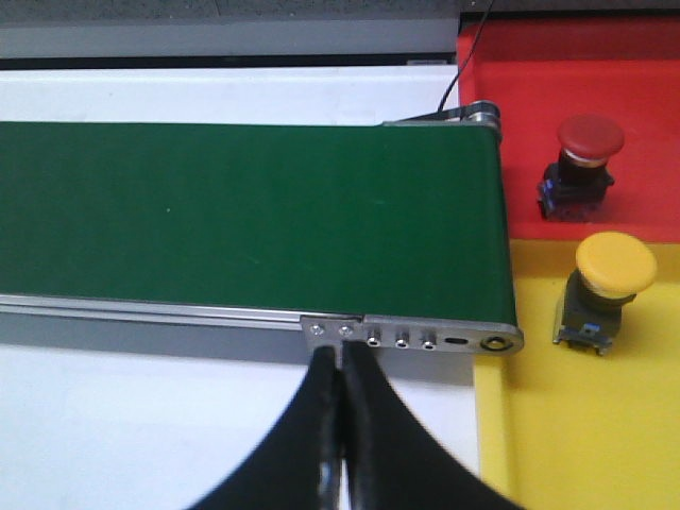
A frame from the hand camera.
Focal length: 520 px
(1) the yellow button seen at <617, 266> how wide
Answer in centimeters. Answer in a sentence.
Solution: From the image, the width of the yellow button seen at <617, 266> is estimated at 4 cm.
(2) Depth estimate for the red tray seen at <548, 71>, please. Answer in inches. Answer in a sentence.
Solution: The red tray seen at <548, 71> appears at a camera distance of 19 in.
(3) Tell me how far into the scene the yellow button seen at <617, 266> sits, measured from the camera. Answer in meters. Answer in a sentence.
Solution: The estimated depth of the yellow button seen at <617, 266> from the camera is 0.27 m.
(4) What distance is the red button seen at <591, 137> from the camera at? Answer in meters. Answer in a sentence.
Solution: Measured from the camera, the red button seen at <591, 137> is 0.32 m away.
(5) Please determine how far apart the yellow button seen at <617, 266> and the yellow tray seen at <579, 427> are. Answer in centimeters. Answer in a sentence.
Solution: The estimated distance from the yellow tray seen at <579, 427> to the yellow button seen at <617, 266> is 10 cm.
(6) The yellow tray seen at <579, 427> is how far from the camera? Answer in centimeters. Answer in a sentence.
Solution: The distance from the camera to the yellow tray seen at <579, 427> is 29 cm.
